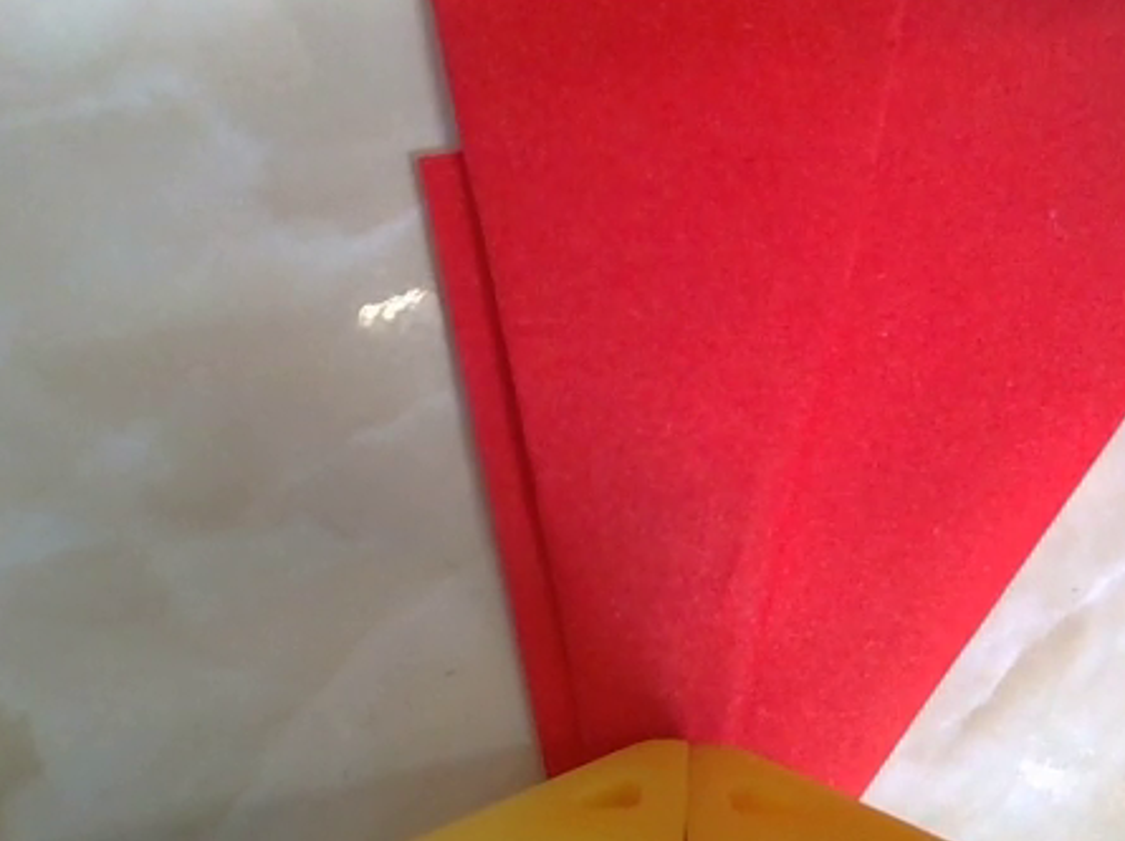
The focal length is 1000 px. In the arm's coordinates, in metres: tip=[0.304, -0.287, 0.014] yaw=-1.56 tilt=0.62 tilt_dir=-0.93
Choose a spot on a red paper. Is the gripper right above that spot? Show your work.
Red paper: pixel (903, 324)
Spot straight below the gripper: (675, 786)
Offset right in the image: about 0.025 m
Offset up in the image: about 0.045 m
Image right, in the arm's axes = (cos(yaw), sin(yaw)) = (cos(-1.56), sin(-1.56)) = (0.011, -1.000)
Image up, in the arm's axes = (-sin(yaw), cos(yaw)) = (1.000, 0.011)
Move = offset right * image right + offset up * image up = 0.025 * (0.011, -1.000) + 0.045 * (1.000, 0.011) = (0.045, -0.025) m
Target = tip + move = (0.304, -0.287) + (0.045, -0.025) = (0.349, -0.312) m
Distance to move = sqrt(0.045^2 + (-0.025)^2) = 0.051 m
Lined up (within 0.02 m)? 0.051 >= 0.02, so no
